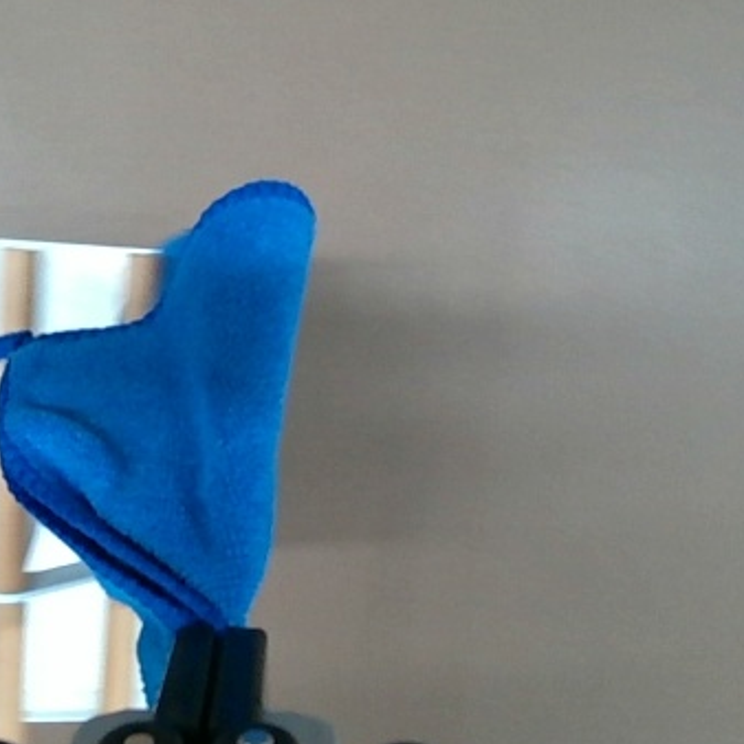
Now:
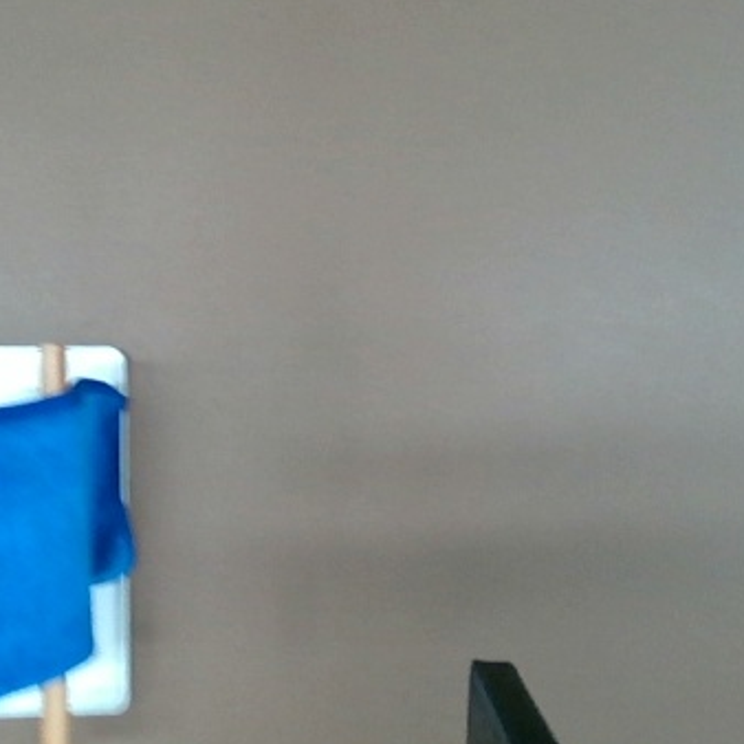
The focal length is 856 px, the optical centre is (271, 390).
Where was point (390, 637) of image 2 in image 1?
[504, 641]
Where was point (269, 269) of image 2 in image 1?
[407, 168]
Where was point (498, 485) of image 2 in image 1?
[651, 466]
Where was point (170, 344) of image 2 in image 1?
hidden
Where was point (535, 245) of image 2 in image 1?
[736, 168]
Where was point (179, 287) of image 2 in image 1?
[288, 181]
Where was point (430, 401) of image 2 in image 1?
[586, 358]
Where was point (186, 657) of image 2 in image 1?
hidden
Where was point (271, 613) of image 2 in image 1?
[367, 608]
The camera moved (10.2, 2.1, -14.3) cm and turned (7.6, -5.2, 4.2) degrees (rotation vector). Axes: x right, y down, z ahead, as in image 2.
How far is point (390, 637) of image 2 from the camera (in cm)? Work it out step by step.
Same point in image 1: (504, 641)
Lens distortion: small
With the camera's turn undone = (504, 641) rotated by (-7.6, 5.2, -4.2) degrees = (628, 758)
Disparity in x = 628 - 390 = 238 px
Pixels from centre = 628 - 271 = 357 px
Depth = (focal length × move right - pixels from centre × move ahead) / disparity = (856 × 10.2 - 357 × (-14.3)) / 238 = (8731.2 - (-5105.1)) / 238 = 13836.3 / 238 = 58.1 cm
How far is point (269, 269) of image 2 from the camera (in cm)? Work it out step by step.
Same point in image 1: (407, 168)
Lens distortion: small
With the camera's turn undone = (407, 168) rotated by (-7.6, 5.2, -4.2) degrees = (471, 271)
Disparity in x = 471 - 269 = 202 px
Pixels from centre = 471 - 271 = 200 px
Depth = (focal length × move right - pixels from centre × move ahead) / disparity = (856 × 10.2 - 200 × (-14.3)) / 202 = (8731.2 - (-2860)) / 202 = 11591.2 / 202 = 57.4 cm
